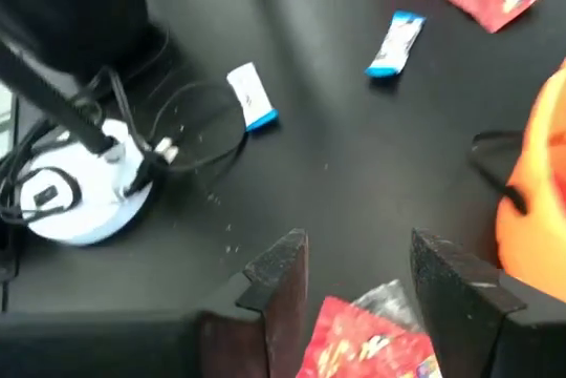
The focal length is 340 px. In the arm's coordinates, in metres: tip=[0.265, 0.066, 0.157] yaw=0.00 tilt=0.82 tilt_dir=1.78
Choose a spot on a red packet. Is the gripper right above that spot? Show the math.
Red packet: at (360, 341)
Where the gripper would land: (390, 301)
Error right in the picture ≈ -0.022 m
Error up in the picture ≈ -0.027 m
Picture right, in the arm's axes = (cos(yaw), sin(yaw)) = (cos(0.00), sin(0.00)) = (1.000, 0.000)
Picture up, in the arm's axes = (-sin(yaw), cos(yaw)) = (0.000, 1.000)
Move = error right × picture right + error up × picture up = -0.022 × (1.000, 0.000) + (-0.027) × (0.000, 1.000) = (-0.022, -0.027) m
Goal = tip + move = (0.265, 0.066) + (-0.022, -0.027) = (0.243, 0.039) m
Length of the move = √((-0.022)² + (-0.027)²) = 0.035 m
Lined up (within 0.02 m)? 0.035 ≥ 0.02, so no
